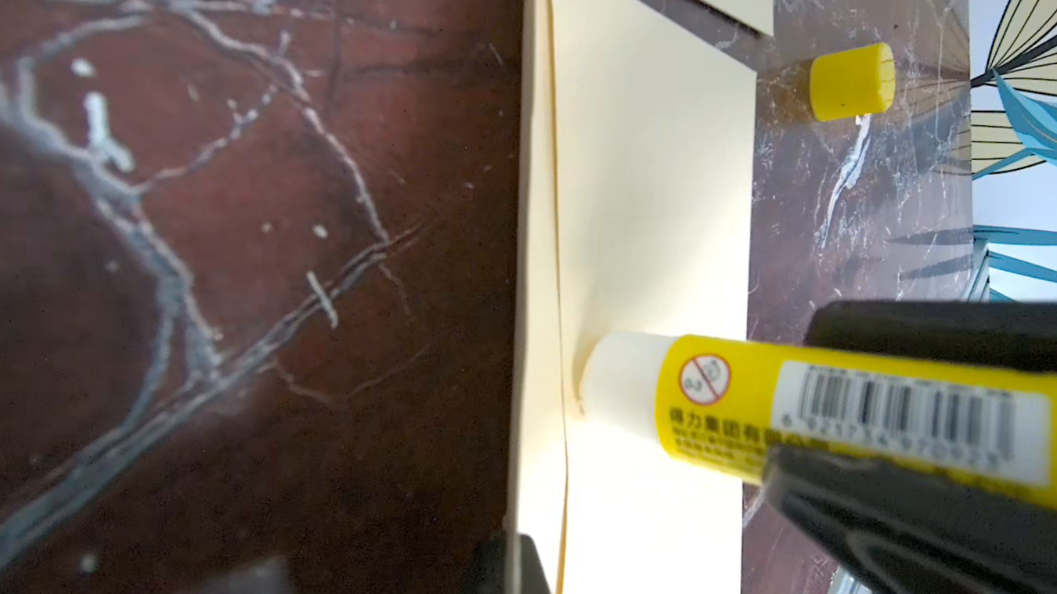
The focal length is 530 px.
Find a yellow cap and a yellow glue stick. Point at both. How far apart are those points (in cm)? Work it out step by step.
Yellow cap: at (850, 75), depth ≈ 21.2 cm
Yellow glue stick: at (1012, 424), depth ≈ 7.0 cm
Difference across the image ≈ 11.5 cm
Depth difference = 21.2 − 7.0 = 14.2 cm
Distance = √(difference across the image² + depth difference²) = √(11.5² + 14.2²) = 18.3 cm
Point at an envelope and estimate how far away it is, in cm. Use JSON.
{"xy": [636, 134], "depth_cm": 13.8}
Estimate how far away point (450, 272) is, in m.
0.100
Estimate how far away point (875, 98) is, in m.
0.209
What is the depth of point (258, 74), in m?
0.077
